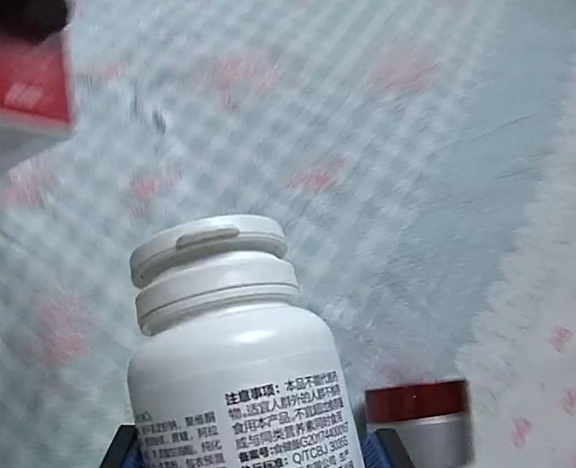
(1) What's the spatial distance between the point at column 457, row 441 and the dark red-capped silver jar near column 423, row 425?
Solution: 19 millimeters
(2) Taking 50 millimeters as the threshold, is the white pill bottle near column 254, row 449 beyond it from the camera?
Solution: Yes
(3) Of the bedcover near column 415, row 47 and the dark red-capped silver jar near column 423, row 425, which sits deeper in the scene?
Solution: The bedcover
